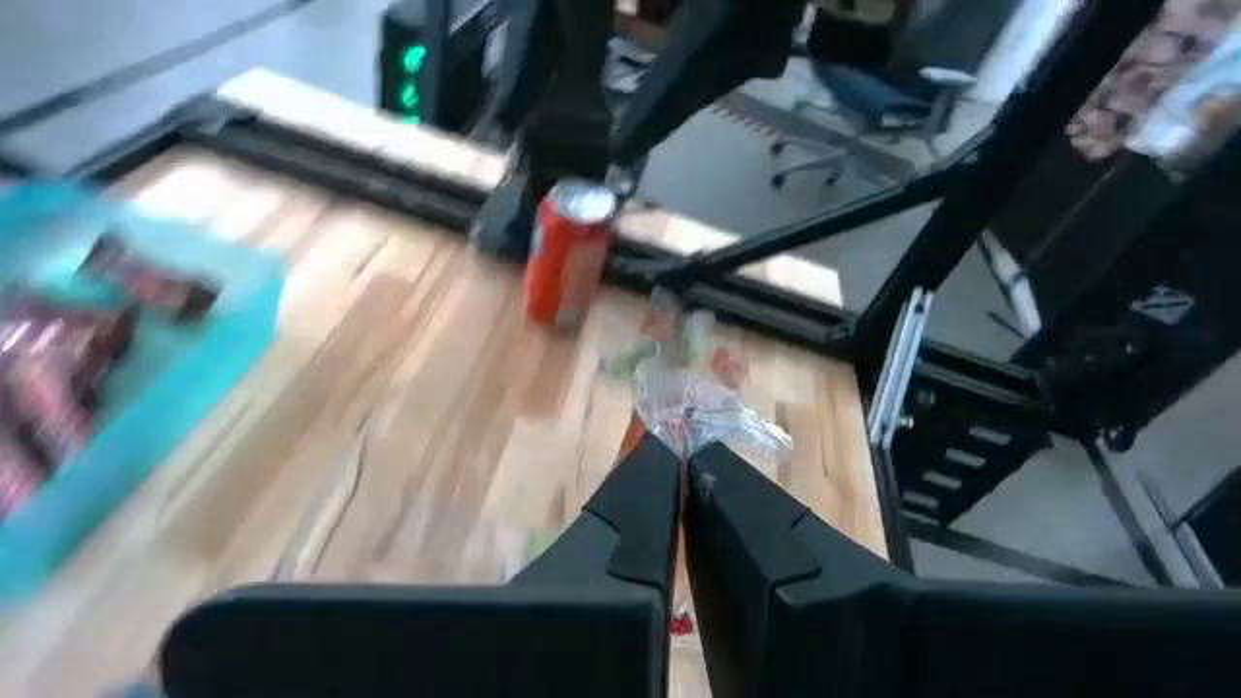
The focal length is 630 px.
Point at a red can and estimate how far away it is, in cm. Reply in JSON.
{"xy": [578, 204], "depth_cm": 51.8}
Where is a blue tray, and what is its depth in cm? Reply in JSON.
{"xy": [187, 359], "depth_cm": 38.1}
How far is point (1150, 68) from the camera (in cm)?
270.8
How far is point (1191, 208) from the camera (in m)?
1.818
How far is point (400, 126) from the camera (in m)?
0.750
